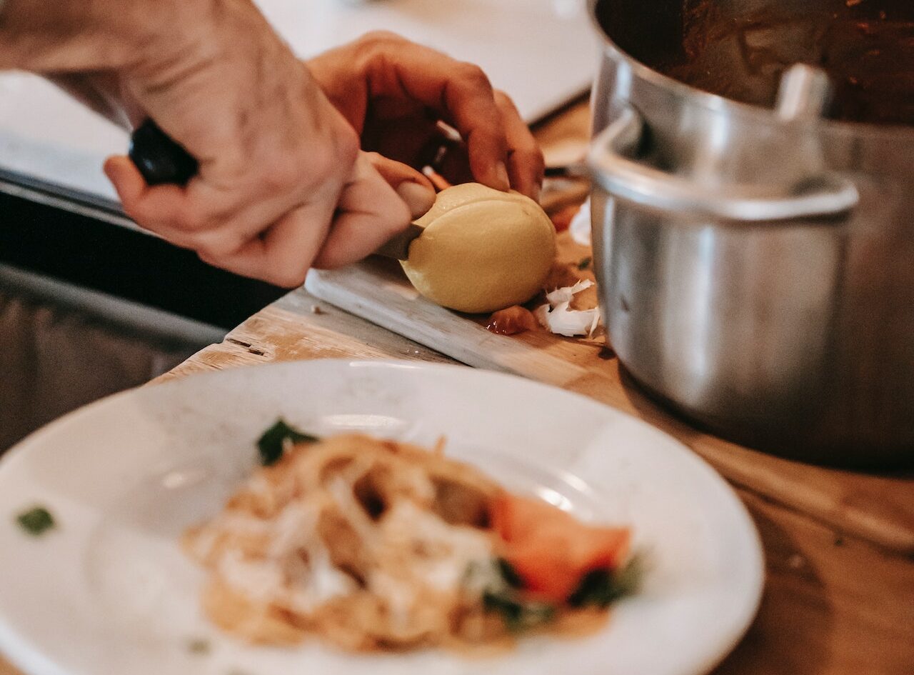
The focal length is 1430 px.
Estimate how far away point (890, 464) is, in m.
0.634
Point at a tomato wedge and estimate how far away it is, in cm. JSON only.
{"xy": [552, 545], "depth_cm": 55.0}
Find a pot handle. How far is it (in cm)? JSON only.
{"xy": [701, 196], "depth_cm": 50.4}
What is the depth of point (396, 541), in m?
0.549
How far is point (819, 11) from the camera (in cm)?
71.9
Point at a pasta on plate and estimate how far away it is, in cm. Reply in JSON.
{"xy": [395, 553], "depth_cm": 54.6}
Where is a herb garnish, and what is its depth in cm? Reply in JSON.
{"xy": [607, 586], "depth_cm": 53.8}
